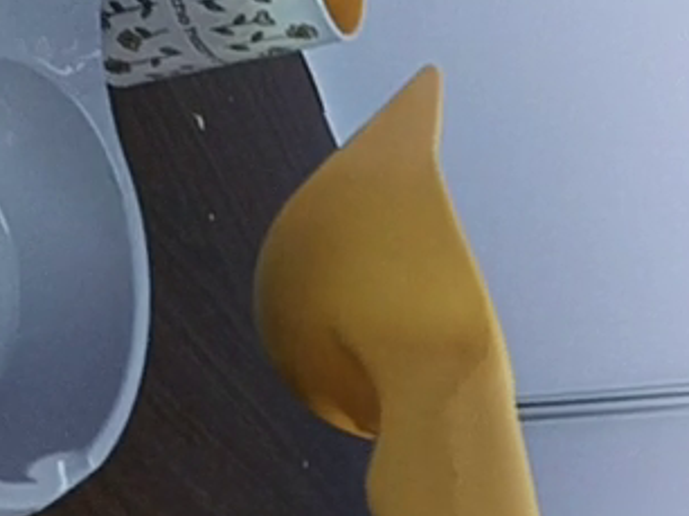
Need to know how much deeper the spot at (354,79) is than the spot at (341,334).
52.9 centimeters

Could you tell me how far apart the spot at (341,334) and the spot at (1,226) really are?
17.7 centimeters

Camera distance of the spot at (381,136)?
14.9 centimeters

